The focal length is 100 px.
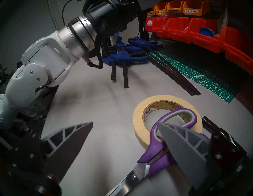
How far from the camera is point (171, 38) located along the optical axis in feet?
2.054

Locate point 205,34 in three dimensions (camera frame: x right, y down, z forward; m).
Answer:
(0.218, -0.170, 0.205)

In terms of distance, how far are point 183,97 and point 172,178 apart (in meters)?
0.168

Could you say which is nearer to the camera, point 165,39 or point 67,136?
point 67,136

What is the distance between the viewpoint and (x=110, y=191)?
109mm

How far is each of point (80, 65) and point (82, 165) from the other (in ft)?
1.662

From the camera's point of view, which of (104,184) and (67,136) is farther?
(104,184)

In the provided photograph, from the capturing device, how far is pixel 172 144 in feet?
0.260

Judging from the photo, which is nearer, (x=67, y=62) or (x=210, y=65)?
(x=67, y=62)

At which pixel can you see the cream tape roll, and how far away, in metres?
[138, 123], 0.160 metres

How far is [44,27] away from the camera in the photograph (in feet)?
4.575

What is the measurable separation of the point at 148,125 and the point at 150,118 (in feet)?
0.062

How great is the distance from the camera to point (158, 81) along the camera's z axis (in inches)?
10.92

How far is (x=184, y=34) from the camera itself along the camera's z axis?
0.243m

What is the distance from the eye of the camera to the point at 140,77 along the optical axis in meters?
0.311

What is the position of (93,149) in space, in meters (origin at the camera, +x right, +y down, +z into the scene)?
(-0.055, 0.092, 0.162)

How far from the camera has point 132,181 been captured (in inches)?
4.17

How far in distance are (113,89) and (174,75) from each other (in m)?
0.186
